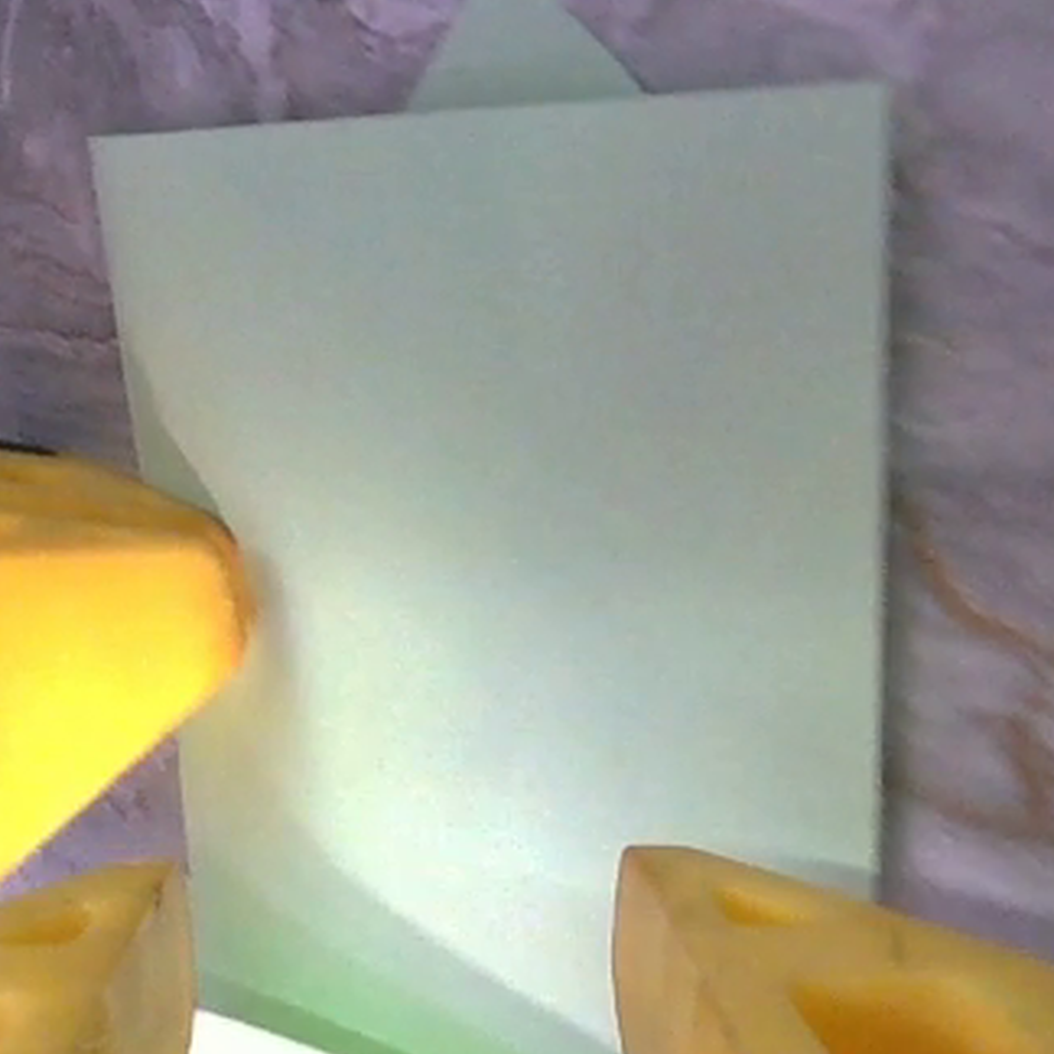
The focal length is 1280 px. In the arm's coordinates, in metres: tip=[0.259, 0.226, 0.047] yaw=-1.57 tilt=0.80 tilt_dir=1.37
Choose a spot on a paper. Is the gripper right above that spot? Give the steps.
Paper: at (512, 382)
Going straight down, the gripper lands at: (659, 746)
Error right in the image ≈ -0.017 m
Error up in the image ≈ 0.031 m
Image right, in the arm's axes = (cos(yaw), sin(yaw)) = (cos(-1.57), sin(-1.57)) = (0.001, -1.000)
Image up, in the arm's axes = (-sin(yaw), cos(yaw)) = (1.000, 0.001)
Move = error right × image right + error up × image up = -0.017 × (0.001, -1.000) + 0.031 × (1.000, 0.001) = (0.031, 0.017) m
Target = tip + move = (0.259, 0.226) + (0.031, 0.017) = (0.290, 0.243) m
Length of the move = √(0.031² + 0.017²) = 0.035 m
Lined up (within 0.02 m)? 0.035 ≥ 0.02, so no
